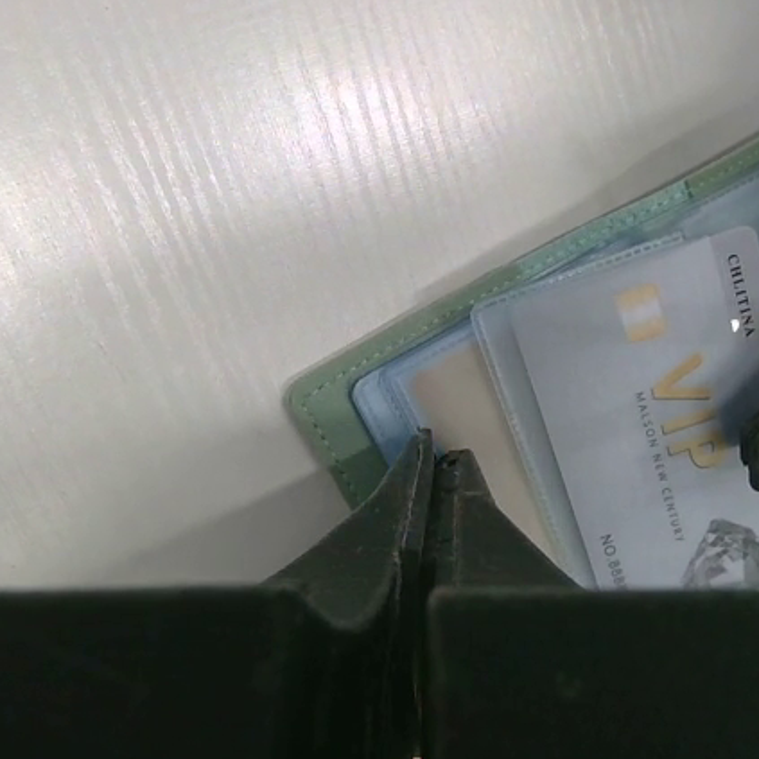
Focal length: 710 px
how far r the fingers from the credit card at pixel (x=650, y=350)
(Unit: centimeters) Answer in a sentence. Measured at the fingertips, my distance to the credit card at pixel (x=650, y=350) is 4.9 centimeters.
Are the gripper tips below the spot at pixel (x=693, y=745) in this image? No.
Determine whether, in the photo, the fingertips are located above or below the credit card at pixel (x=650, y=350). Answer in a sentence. The fingertips appear below the credit card at pixel (x=650, y=350) in the photo.
